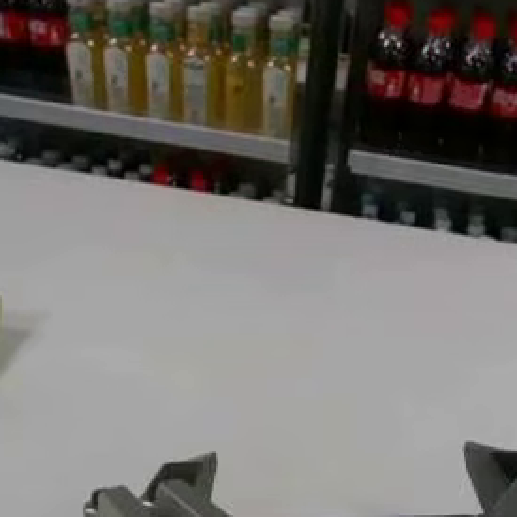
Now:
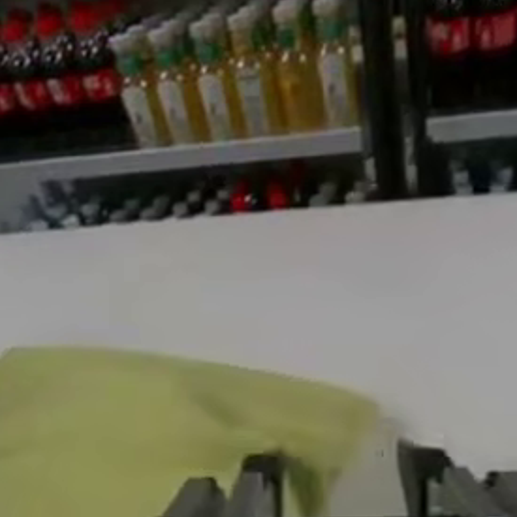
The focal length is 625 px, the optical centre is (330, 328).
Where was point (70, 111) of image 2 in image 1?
[7, 48]
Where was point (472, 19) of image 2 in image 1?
[407, 74]
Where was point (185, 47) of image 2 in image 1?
[140, 22]
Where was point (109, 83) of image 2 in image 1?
[56, 33]
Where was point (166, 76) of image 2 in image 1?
[115, 43]
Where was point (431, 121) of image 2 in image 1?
[354, 152]
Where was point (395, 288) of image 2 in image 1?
[294, 279]
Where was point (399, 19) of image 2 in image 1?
[345, 56]
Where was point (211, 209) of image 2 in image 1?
[129, 181]
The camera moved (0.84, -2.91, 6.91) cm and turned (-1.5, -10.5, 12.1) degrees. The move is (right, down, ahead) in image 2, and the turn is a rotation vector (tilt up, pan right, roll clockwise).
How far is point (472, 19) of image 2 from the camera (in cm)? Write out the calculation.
Same point in image 1: (407, 74)
Lens distortion: small
With the camera's turn undone = (407, 74) rotated by (1.5, 10.5, -12.1) degrees = (468, 23)
Parallax in x = 468 - 472 = -4 px, too small to triangulate
Estimated depth ~ 93.8 cm
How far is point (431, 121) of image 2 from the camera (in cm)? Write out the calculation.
Same point in image 1: (354, 152)
Lens distortion: small
With the camera's turn undone = (354, 152) rotated by (1.5, 10.5, -12.1) degrees = (430, 117)
Parallax in y = 117 - 121 = -4 px, too small to triangulate
Estimated depth ~ 98.5 cm
